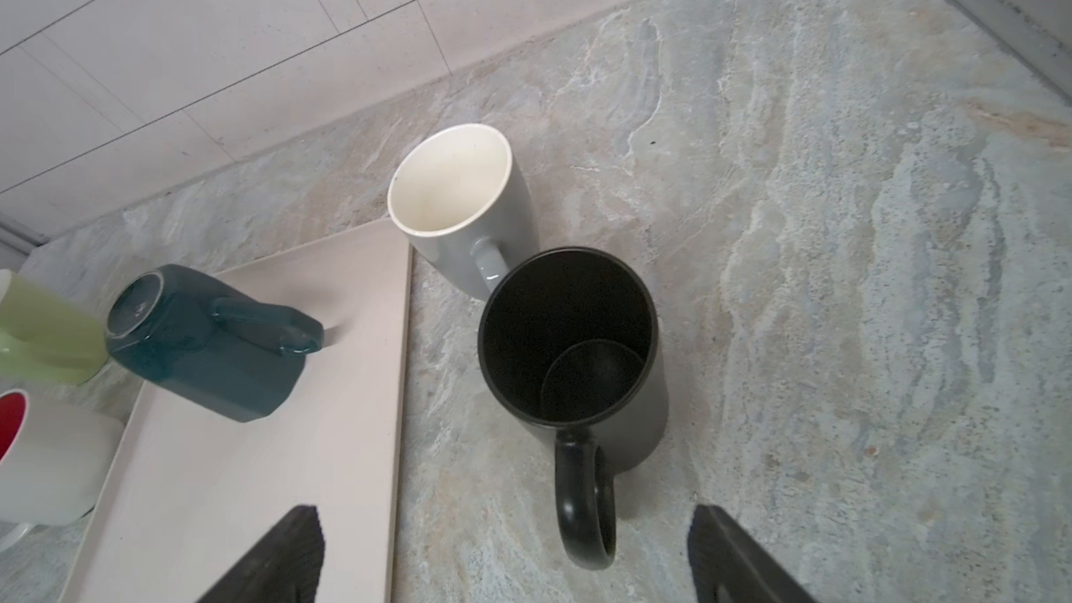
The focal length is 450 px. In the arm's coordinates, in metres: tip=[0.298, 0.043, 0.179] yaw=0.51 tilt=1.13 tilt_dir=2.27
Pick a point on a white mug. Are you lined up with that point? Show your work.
White mug: pixel (37, 468)
Spot straight below the gripper: (628, 581)
Gap right in the image: about -0.425 m
Gap up in the image: about 0.067 m
Image right, in the arm's axes = (cos(yaw), sin(yaw)) = (cos(0.51), sin(0.51)) = (0.873, 0.488)
Image up, in the arm's axes = (-sin(yaw), cos(yaw)) = (-0.488, 0.873)
Move = gap right * image right + gap up * image up = -0.425 * (0.873, 0.488) + 0.067 * (-0.488, 0.873) = (-0.404, -0.149) m
Target = tip + move = (0.298, 0.043) + (-0.404, -0.149) = (-0.106, -0.106) m
Distance to move = sqrt((-0.404)^2 + (-0.149)^2) = 0.431 m
Lined up (within 0.02 m)? 0.431 >= 0.02, so no
